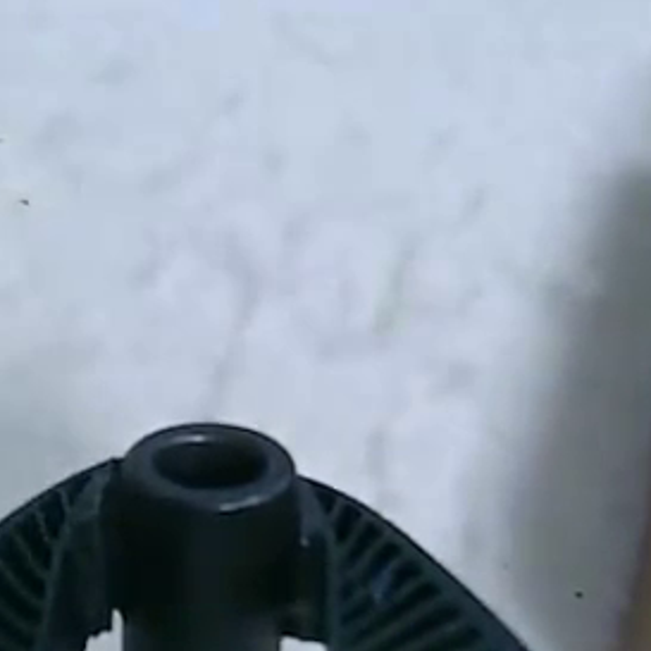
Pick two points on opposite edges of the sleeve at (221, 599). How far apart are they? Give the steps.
Physical size ~ 2.2 cm
Edge pixels: (110, 593), (296, 604)
Size in pixels = sqrt((296 - 110)**2 + (604 - 593)**2) = 186 px
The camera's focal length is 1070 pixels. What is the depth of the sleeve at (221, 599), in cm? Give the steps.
Distance from the camera = focal length * physical size / size in pixels = 1070 * 2.2 / 186 = 12.7 cm
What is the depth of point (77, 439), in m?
0.205
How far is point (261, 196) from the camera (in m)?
0.243
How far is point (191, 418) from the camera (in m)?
0.212
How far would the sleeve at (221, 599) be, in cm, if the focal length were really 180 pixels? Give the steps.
Distance from the camera = focal length * physical size / size in pixels = 180 * 2.2 / 186 = 2.1 cm
